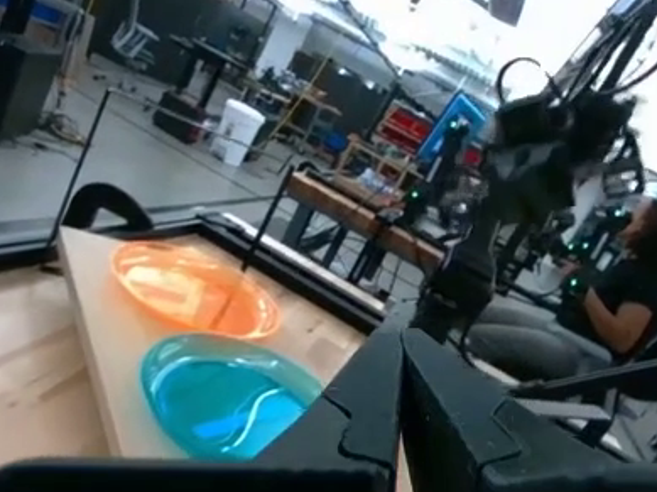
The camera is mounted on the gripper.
Distance and direction, both horizontal and vertical, from the gripper's aim to the blue plate at <228, 394>?
Answer:
Left 10.1cm, down 16.9cm.
What distance along the pointing axis separates the jaws from the blue plate at <228, 394>?
Answer:
~23.5cm.
Does the orange plate at <200, 293> lie on the left-hand or right-hand side of the gripper?
Answer:
Left.
In the direction the fingers point, how far is the orange plate at <200, 293> ahead of the jaws?
Answer:
~37.6cm.
